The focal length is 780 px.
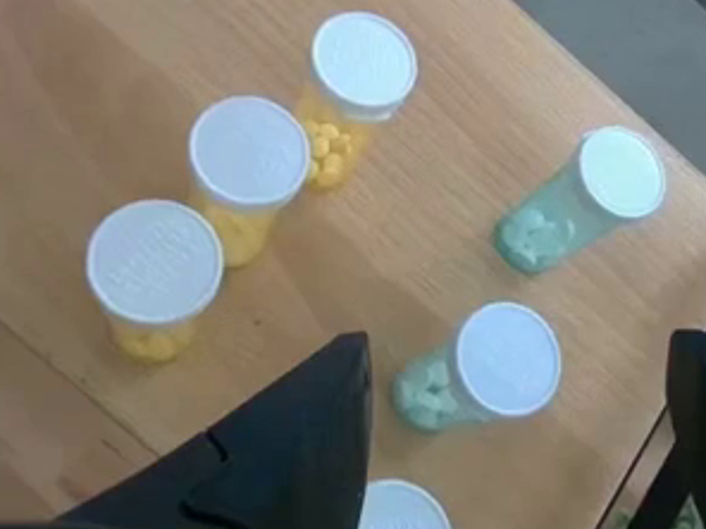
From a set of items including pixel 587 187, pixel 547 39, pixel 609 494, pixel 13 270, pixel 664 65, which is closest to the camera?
pixel 587 187

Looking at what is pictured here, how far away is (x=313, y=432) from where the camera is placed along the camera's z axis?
0.077 meters

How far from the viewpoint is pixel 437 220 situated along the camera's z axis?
0.250 metres

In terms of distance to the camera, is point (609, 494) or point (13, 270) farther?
point (609, 494)

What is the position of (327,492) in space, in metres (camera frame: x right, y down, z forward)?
(-0.002, 0.024, 0.083)

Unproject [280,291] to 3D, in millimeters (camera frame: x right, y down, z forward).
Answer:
(-20, 8, 231)

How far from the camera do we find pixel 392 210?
0.812 feet

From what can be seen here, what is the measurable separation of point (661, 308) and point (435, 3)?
13.6cm

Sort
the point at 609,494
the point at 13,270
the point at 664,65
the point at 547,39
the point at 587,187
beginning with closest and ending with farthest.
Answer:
the point at 587,187
the point at 13,270
the point at 609,494
the point at 547,39
the point at 664,65

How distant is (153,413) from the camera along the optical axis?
214mm

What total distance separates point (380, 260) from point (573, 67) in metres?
0.110

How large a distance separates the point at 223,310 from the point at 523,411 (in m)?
0.095

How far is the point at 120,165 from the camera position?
231 millimetres

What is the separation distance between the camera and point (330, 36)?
18.5 centimetres

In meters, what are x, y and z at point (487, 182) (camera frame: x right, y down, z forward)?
(0.046, -0.028, 0.258)

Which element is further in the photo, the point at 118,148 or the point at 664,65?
the point at 664,65

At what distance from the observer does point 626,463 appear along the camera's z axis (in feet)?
0.795

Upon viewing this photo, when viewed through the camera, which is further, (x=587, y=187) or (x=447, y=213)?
(x=447, y=213)

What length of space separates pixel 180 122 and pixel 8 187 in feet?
0.163

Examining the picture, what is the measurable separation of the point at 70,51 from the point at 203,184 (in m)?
0.096

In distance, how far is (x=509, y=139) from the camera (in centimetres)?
26.5

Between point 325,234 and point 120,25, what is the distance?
3.54 inches

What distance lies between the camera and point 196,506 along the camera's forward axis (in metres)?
0.064
